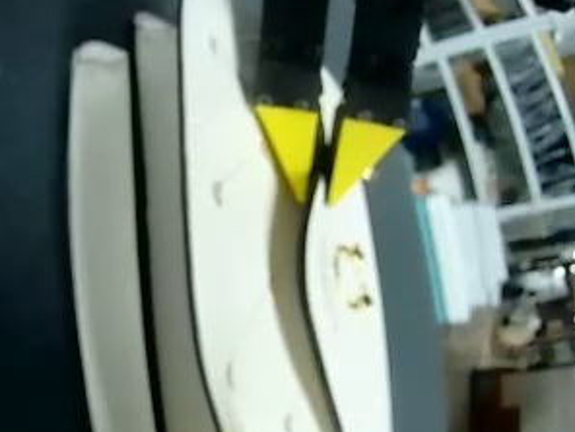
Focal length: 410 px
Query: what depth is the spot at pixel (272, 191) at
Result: 14.5 centimeters.
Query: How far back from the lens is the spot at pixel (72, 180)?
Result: 12.3 centimeters.
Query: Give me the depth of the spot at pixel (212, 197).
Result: 11.4 centimeters.
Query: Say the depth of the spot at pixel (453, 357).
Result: 381.2 centimeters.
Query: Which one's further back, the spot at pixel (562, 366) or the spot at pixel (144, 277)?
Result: The spot at pixel (562, 366).
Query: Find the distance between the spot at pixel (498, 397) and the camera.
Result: 383.2 centimeters.
